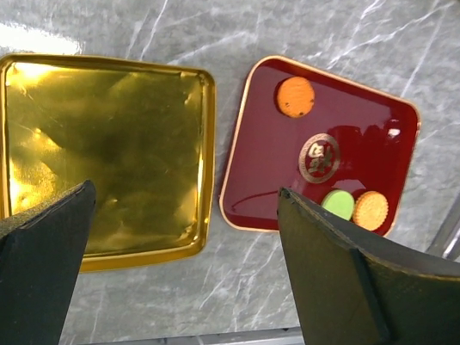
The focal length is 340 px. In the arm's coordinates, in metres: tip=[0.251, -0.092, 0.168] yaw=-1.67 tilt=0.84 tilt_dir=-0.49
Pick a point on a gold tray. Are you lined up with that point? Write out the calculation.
Gold tray: at (125, 125)
Where the gripper would land, going straight down: (122, 153)
Error right in the image ≈ 0.003 m
Error up in the image ≈ 0.024 m
Image right, in the arm's axes = (cos(yaw), sin(yaw)) = (cos(-1.67), sin(-1.67)) = (-0.099, -0.995)
Image up, in the arm's axes = (-sin(yaw), cos(yaw)) = (0.995, -0.099)
Move = error right * image right + error up * image up = 0.003 * (-0.099, -0.995) + 0.024 * (0.995, -0.099) = (0.024, -0.005) m
New position = tip + move = (0.251, -0.092) + (0.024, -0.005) = (0.275, -0.097) m
Length of the move = sqrt(0.024^2 + (-0.005)^2) = 0.025 m
Lined up (within 0.02 m)? 0.025 >= 0.02, so no
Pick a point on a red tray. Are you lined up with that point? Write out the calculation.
Red tray: at (366, 128)
Where the gripper would land, going straight down: (122, 153)
Error right in the image ≈ 0.276 m
Error up in the image ≈ 0.019 m
Image right, in the arm's axes = (cos(yaw), sin(yaw)) = (cos(-1.67), sin(-1.67)) = (-0.099, -0.995)
Image up, in the arm's axes = (-sin(yaw), cos(yaw)) = (0.995, -0.099)
Move = error right * image right + error up * image up = 0.276 * (-0.099, -0.995) + 0.019 * (0.995, -0.099) = (-0.008, -0.277) m
New position = tip + move = (0.251, -0.092) + (-0.008, -0.277) = (0.243, -0.369) m
Length of the move = sqrt((-0.008)^2 + (-0.277)^2) = 0.277 m
Lined up (within 0.02 m)? 0.277 >= 0.02, so no
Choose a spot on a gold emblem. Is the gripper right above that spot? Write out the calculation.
Gold emblem: at (321, 154)
Where the gripper would land, going straight down: (122, 153)
Error right in the image ≈ 0.213 m
Error up in the image ≈ -0.008 m
Image right, in the arm's axes = (cos(yaw), sin(yaw)) = (cos(-1.67), sin(-1.67)) = (-0.099, -0.995)
Image up, in the arm's axes = (-sin(yaw), cos(yaw)) = (0.995, -0.099)
Move = error right * image right + error up * image up = 0.213 * (-0.099, -0.995) + (-0.008) * (0.995, -0.099) = (-0.029, -0.211) m
New position = tip + move = (0.251, -0.092) + (-0.029, -0.211) = (0.222, -0.303) m
Length of the move = sqrt((-0.029)^2 + (-0.211)^2) = 0.213 m
Lined up (within 0.02 m)? 0.213 >= 0.02, so no
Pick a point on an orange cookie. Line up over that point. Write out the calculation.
Orange cookie: at (296, 92)
Where the gripper would land, going straight down: (122, 153)
Error right in the image ≈ 0.170 m
Error up in the image ≈ 0.057 m
Image right, in the arm's axes = (cos(yaw), sin(yaw)) = (cos(-1.67), sin(-1.67)) = (-0.099, -0.995)
Image up, in the arm's axes = (-sin(yaw), cos(yaw)) = (0.995, -0.099)
Move = error right * image right + error up * image up = 0.170 * (-0.099, -0.995) + 0.057 * (0.995, -0.099) = (0.040, -0.175) m
New position = tip + move = (0.251, -0.092) + (0.040, -0.175) = (0.291, -0.267) m
Length of the move = sqrt(0.040^2 + (-0.175)^2) = 0.180 m
Lined up before the move (within 0.02 m)? 0.180 >= 0.02, so no
